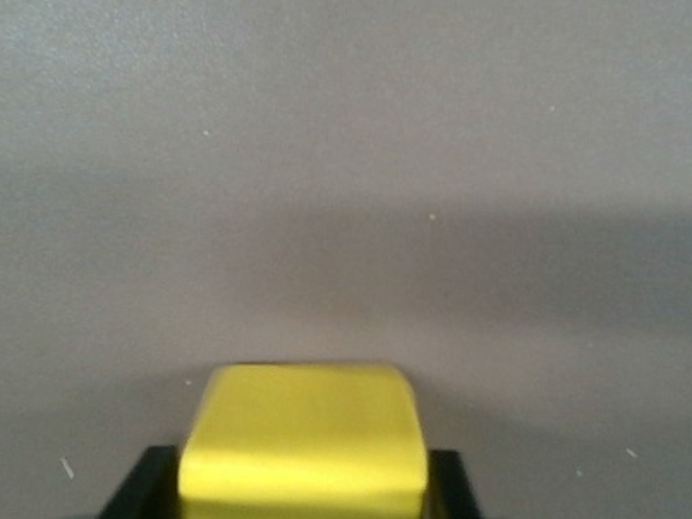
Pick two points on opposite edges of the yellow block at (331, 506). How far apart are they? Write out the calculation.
Real size ≈ 5.0 cm
Endpoints: (181, 506), (424, 506)
Size in the image = 424 − 181 = 243 px
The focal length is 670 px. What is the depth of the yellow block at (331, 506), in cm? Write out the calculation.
Depth = focal length × real size ÷ size in the image = 670 × 5.0 ÷ 243 = 13.8 cm
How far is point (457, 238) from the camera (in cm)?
17.2
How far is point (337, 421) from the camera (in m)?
0.154
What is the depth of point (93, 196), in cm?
17.1
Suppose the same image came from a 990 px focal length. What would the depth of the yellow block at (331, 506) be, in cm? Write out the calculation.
Depth = focal length × real size ÷ size in the image = 990 × 5.0 ÷ 243 = 20.4 cm
